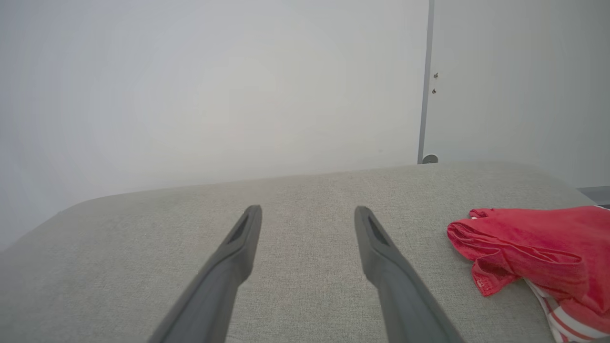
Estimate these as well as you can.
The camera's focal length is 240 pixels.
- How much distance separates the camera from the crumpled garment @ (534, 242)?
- 21.5cm
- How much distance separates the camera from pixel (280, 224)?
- 34.3cm
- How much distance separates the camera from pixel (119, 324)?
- 25.1cm
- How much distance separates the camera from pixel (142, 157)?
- 72.1cm
